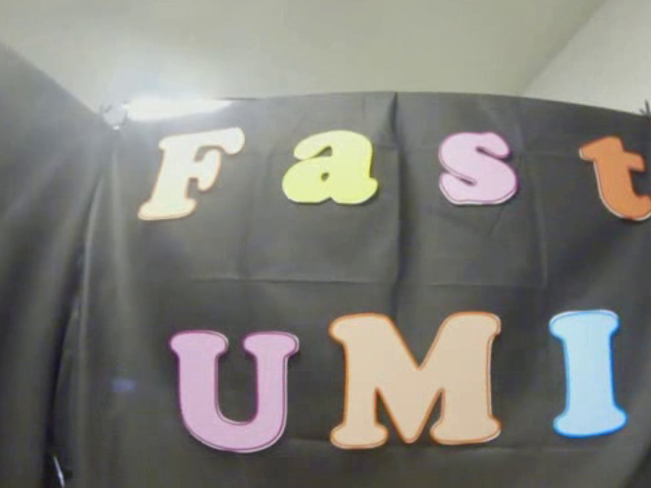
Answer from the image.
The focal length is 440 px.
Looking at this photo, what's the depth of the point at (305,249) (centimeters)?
106.5 cm
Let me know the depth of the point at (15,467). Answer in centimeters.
71.8 cm
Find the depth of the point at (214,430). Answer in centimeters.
90.0 cm
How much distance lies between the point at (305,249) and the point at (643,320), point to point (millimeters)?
843 mm
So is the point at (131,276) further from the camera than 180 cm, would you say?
no
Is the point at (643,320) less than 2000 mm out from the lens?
yes
